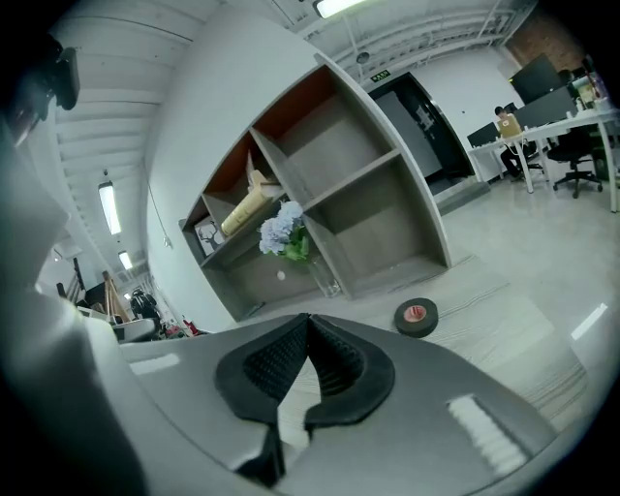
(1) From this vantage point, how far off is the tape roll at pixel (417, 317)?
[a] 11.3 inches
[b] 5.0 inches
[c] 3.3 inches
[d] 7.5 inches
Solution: [d] 7.5 inches
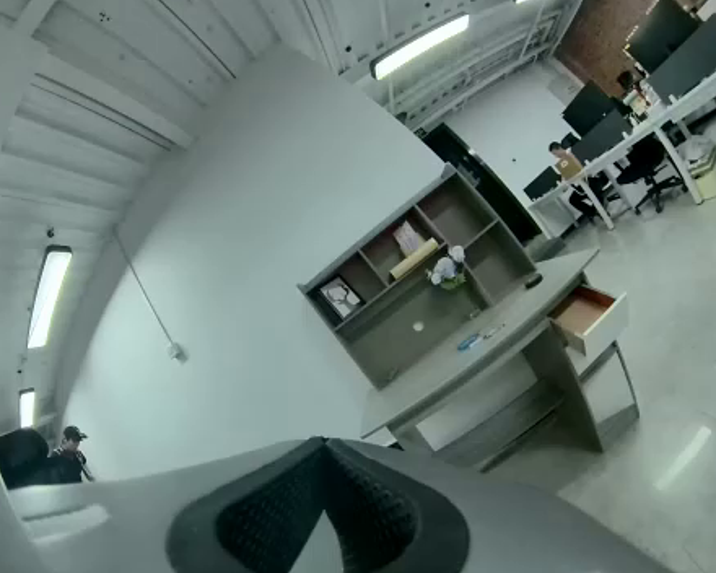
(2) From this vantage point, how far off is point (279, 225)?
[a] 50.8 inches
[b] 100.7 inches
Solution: [a] 50.8 inches
